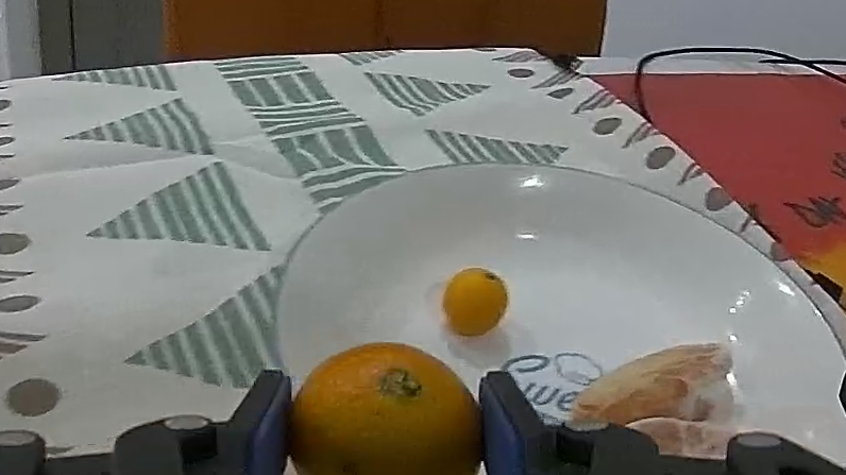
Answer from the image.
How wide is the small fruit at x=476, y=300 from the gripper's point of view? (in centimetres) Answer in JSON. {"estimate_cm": 2.5}
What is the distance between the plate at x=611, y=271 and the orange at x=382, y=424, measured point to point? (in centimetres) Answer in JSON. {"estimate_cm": 22.3}
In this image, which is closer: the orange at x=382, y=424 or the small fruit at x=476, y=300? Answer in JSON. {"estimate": "orange"}
